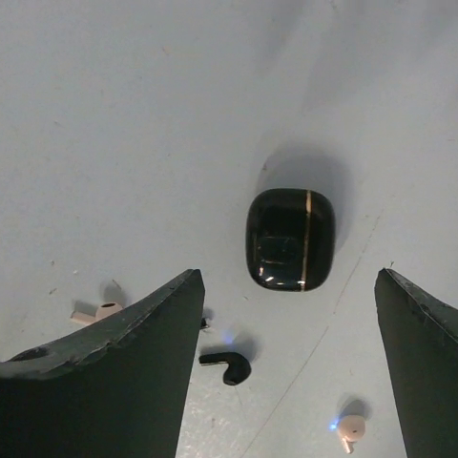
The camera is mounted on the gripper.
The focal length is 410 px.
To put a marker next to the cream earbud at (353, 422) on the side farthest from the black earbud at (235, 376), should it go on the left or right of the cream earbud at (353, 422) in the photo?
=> Right
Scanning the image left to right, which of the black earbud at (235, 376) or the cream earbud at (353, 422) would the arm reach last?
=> The cream earbud
